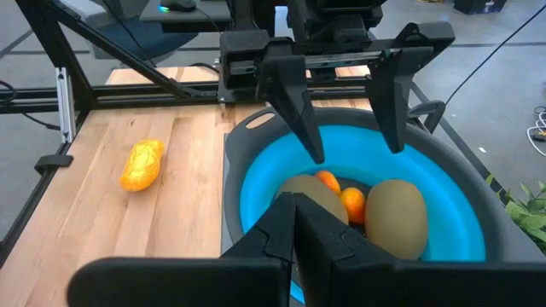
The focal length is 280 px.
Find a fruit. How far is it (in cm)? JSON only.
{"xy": [325, 176], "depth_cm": 27.3}
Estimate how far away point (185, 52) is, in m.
2.532
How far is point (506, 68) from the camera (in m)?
2.551
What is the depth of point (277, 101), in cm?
22.9
